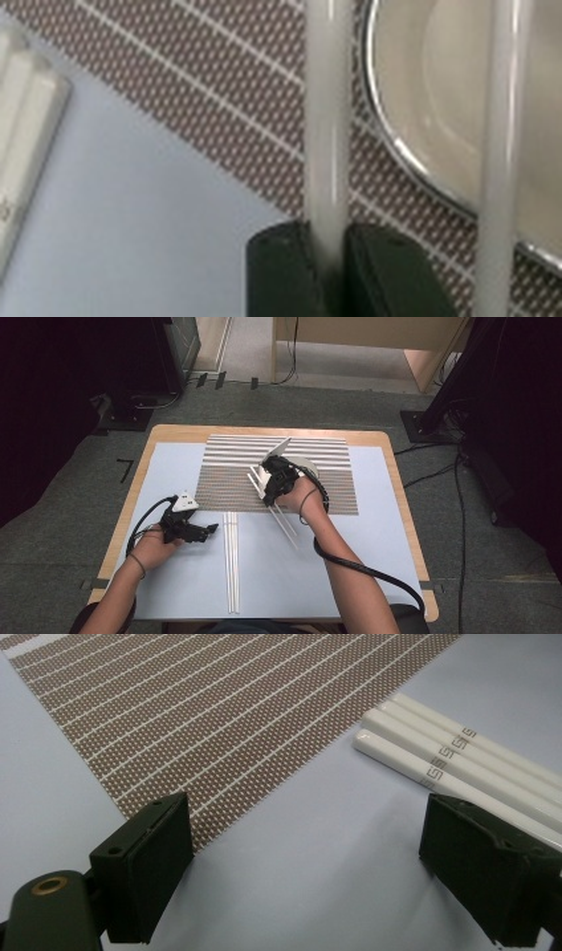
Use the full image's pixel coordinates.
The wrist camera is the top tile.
Query: If I'm looking through this camera, how far away is the spot at pixel <479, 40>?
Result: Around 13.5 centimetres.
Query: Depth reading at the spot at pixel <234, 34>?
Result: Around 15.3 centimetres.
Query: Checking: how far is the spot at pixel <421, 114> from my camera right now?
Result: Around 13.4 centimetres.
Query: Camera distance of the spot at pixel <130, 221>?
Result: Around 16.3 centimetres.
Query: Say the depth of the spot at pixel <376, 166>.
Result: Around 14.4 centimetres.
Query: How far does the spot at pixel <121, 82> lie from the point of view of this shot?
Result: Around 16.3 centimetres.
Query: what depth is the spot at pixel <137, 160> at
Result: Around 16.2 centimetres.
